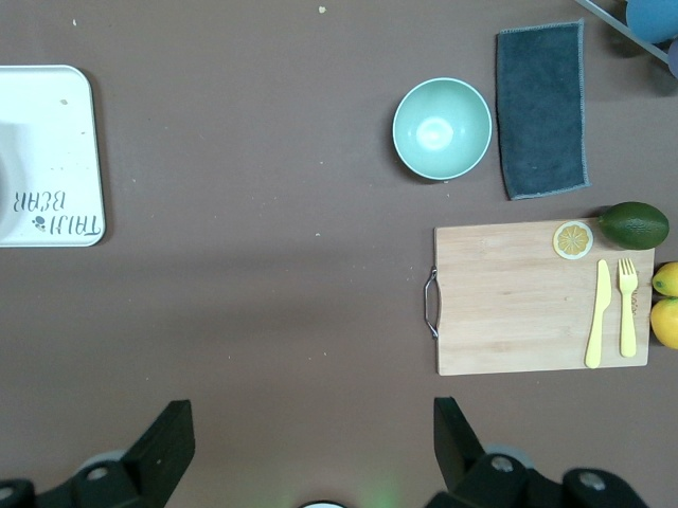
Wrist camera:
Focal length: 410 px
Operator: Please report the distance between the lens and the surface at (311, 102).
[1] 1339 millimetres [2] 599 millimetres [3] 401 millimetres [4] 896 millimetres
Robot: 2
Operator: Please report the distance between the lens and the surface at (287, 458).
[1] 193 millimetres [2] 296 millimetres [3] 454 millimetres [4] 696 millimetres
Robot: 4
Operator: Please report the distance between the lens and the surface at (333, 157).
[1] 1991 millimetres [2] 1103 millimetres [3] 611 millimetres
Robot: 3
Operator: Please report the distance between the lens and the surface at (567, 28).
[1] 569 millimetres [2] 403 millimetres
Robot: 1
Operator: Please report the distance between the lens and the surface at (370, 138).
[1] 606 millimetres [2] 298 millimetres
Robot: 1
